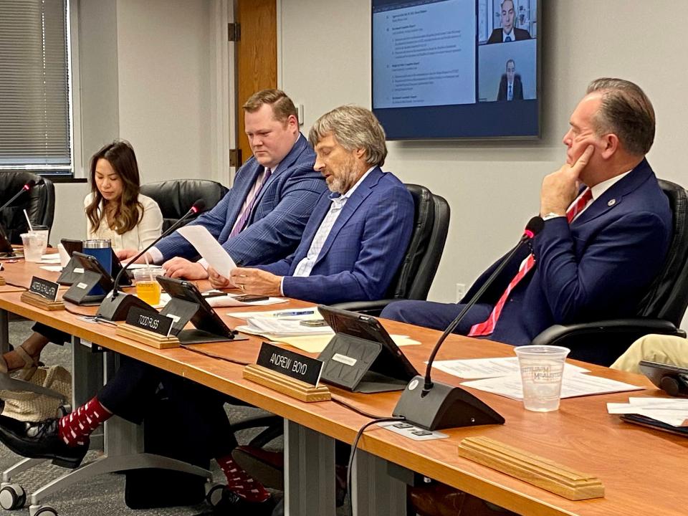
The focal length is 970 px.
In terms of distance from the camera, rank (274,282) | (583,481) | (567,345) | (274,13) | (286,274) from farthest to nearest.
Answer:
(274,13) → (286,274) → (274,282) → (567,345) → (583,481)

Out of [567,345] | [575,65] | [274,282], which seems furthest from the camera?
[575,65]

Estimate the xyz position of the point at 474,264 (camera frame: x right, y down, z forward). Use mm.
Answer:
(642, 30, 4797)

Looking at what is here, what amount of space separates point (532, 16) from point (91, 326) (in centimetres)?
272

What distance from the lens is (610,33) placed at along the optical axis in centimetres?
404

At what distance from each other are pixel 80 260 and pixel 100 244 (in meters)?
0.15

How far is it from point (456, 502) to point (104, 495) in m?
1.54

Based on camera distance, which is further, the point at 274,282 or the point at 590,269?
the point at 274,282

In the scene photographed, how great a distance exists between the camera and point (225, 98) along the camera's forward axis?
6621mm

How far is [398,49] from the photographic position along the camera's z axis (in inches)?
198

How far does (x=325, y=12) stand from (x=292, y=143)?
229 cm

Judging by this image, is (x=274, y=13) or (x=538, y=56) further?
(x=274, y=13)

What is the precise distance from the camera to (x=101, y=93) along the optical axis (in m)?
6.57

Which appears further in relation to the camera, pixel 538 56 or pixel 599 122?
pixel 538 56

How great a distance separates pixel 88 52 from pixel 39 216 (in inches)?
85.0

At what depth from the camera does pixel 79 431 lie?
8.43 ft

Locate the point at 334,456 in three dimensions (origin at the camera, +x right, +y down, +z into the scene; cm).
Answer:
(-2, 36, 177)

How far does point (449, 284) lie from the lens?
4.97m

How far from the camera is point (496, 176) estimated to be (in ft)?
15.1

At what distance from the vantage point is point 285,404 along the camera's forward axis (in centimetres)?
152

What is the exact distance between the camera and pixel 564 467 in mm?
1104

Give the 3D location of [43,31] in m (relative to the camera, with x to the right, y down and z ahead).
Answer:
(-2.05, -1.54, 6.61)

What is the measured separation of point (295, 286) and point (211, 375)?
1.07 m
